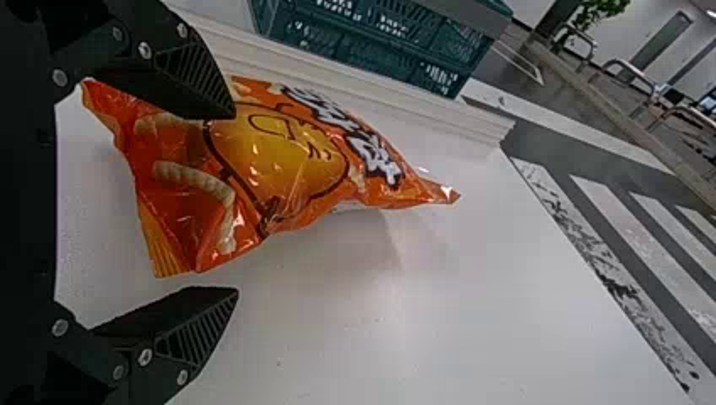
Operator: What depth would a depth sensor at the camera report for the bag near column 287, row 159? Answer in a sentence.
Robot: It's roughly 0.6 feet from the lens.
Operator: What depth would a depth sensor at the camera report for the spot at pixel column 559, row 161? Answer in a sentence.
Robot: It's roughly 10.4 feet from the lens.
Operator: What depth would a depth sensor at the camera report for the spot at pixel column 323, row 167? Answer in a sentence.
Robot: It's roughly 0.7 feet from the lens.
